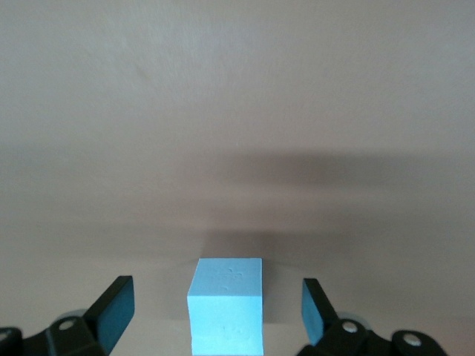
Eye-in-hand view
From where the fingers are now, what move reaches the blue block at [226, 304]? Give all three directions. right: 1mm / down: 45mm / forward: 55mm
